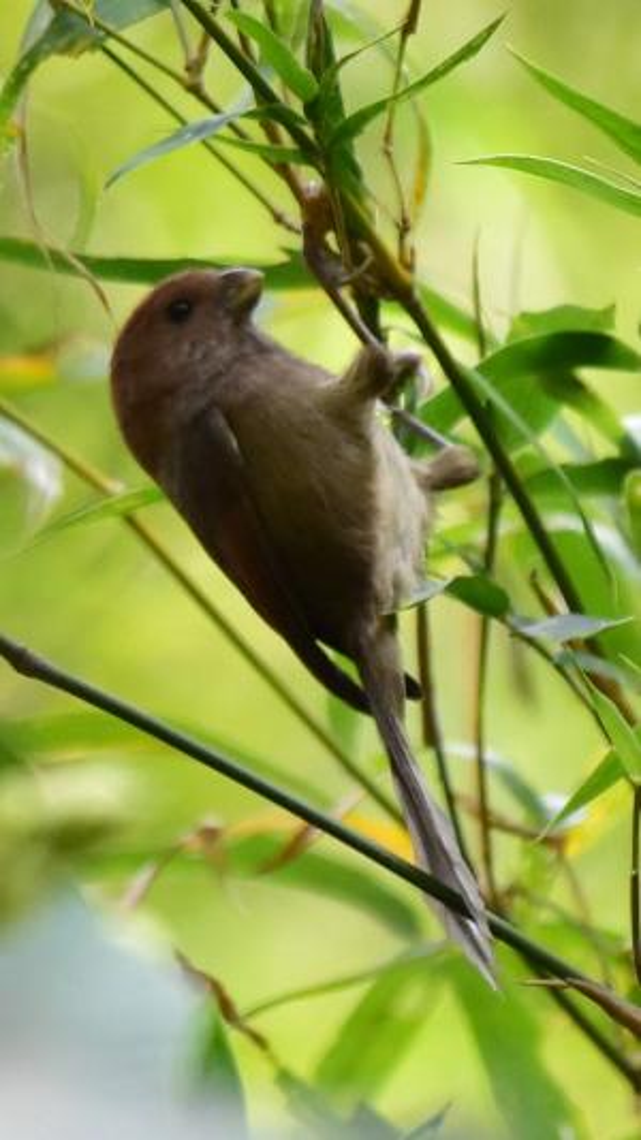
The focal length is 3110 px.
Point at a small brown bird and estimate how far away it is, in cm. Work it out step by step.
Pixel: (298, 507)
Endpoints: (182, 276), (490, 974)
Apparent span = sqrt((490 - 182)^2 + (974 - 276)^2) = 763 px
Real span ≈ 12.7 cm
Depth = focal length * real span / apparent span = 3110 * 12.7 / 763 = 51.8 cm
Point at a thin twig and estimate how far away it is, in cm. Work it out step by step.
Pixel: (486, 622)
Endpoints: (473, 257), (492, 897)
Apparent span = sqrt((492 - 473)^2 + (897 - 257)^2) = 640 px
Real span ≈ 9.2 cm
Depth = focal length * real span / apparent span = 3110 * 9.2 / 640 = 44.7 cm
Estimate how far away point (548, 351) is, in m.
0.454
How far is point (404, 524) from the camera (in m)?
0.515
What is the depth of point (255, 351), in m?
0.540
